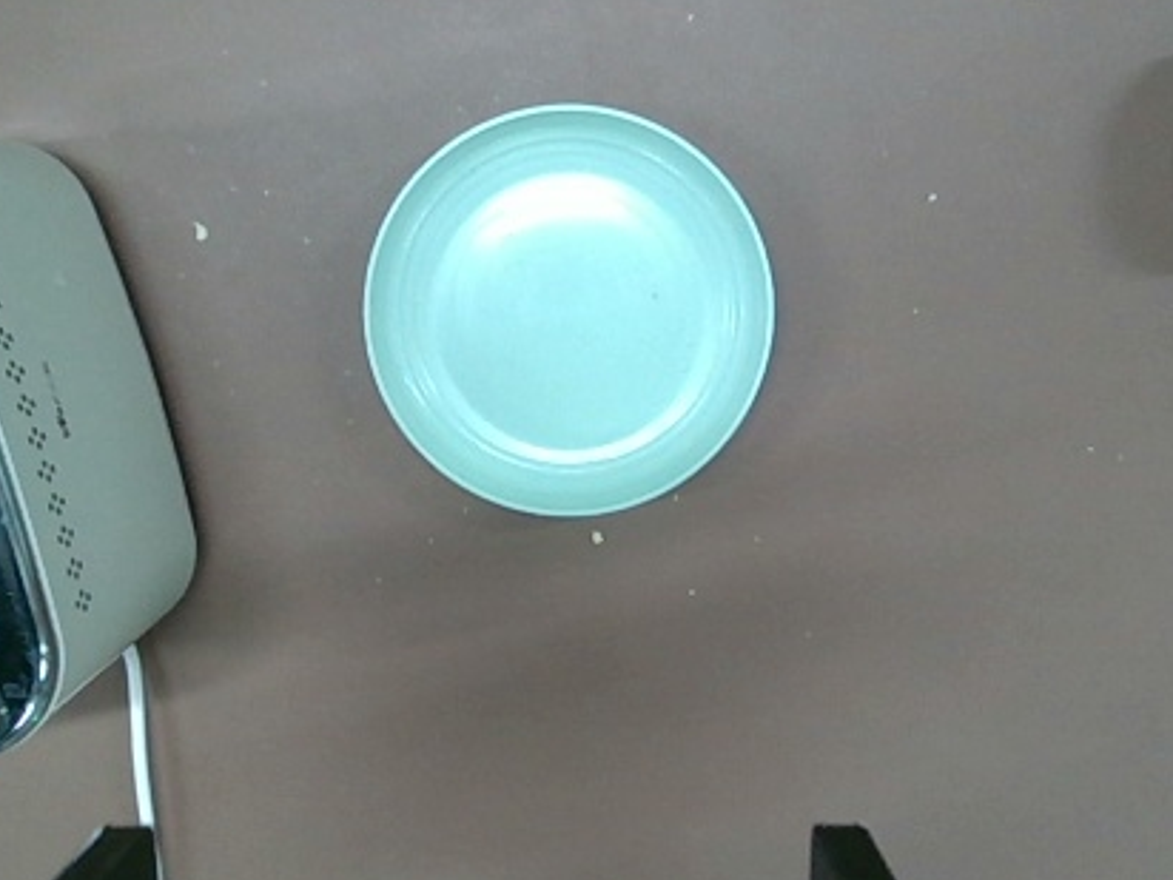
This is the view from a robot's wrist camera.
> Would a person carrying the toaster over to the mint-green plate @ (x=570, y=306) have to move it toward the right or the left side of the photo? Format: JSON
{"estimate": "right"}
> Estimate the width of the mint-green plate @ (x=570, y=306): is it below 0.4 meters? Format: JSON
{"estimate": true}
